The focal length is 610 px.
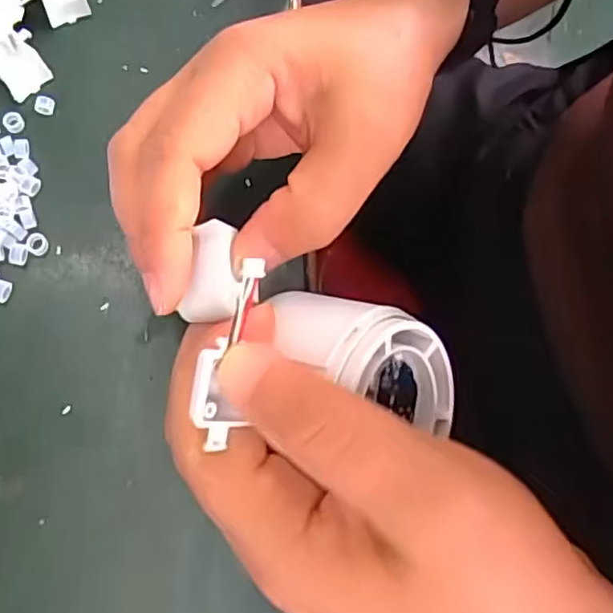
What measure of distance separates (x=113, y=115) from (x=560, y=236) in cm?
25.3

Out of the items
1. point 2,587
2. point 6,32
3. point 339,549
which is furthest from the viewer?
point 6,32

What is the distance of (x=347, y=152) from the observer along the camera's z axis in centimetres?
18.2

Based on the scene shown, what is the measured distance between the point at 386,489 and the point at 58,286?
6.25 inches

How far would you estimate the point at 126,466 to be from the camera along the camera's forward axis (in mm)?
243

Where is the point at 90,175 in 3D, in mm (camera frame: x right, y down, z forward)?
(-98, -59, 259)

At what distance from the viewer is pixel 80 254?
253 mm

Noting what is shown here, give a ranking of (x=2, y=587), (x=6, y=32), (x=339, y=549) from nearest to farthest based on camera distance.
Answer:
(x=339, y=549) → (x=2, y=587) → (x=6, y=32)

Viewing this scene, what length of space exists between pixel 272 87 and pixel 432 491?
0.12 meters

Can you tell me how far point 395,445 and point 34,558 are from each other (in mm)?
149

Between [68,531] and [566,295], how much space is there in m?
0.28

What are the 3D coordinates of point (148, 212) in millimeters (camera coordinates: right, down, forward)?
(-46, -28, 171)

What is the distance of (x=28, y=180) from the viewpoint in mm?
250

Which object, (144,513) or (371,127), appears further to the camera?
(144,513)

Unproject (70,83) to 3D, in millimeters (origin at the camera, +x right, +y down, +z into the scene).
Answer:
(-113, -106, 265)

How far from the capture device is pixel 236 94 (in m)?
0.17

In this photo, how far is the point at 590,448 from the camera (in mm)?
360

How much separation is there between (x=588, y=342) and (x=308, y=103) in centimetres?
24.3

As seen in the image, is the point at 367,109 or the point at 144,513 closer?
the point at 367,109

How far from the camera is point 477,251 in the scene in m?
0.39

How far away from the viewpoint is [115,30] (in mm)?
276

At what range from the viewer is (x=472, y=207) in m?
0.41
